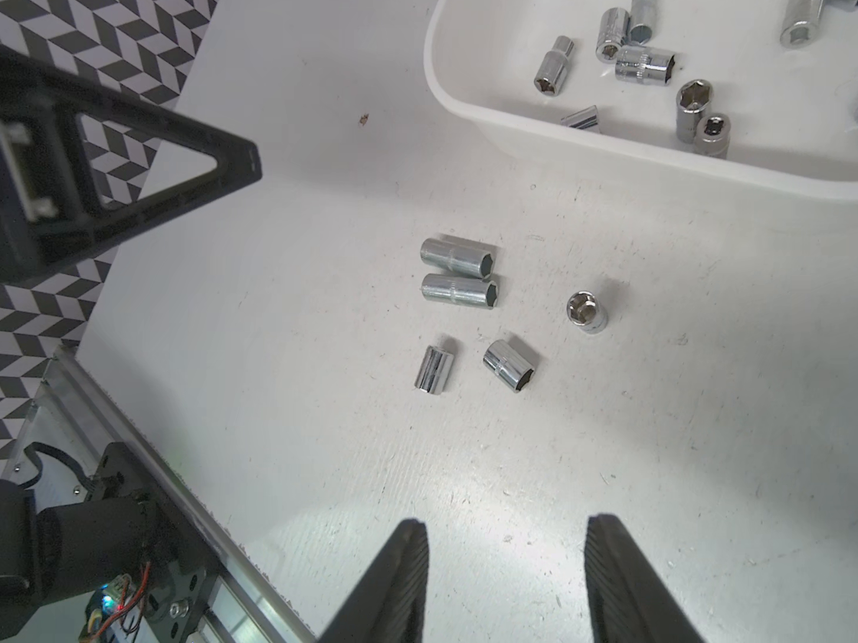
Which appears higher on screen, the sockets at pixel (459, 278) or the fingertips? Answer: the sockets at pixel (459, 278)
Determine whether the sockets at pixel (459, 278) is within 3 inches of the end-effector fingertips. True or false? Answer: false
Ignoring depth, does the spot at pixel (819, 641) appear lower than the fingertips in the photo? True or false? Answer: true
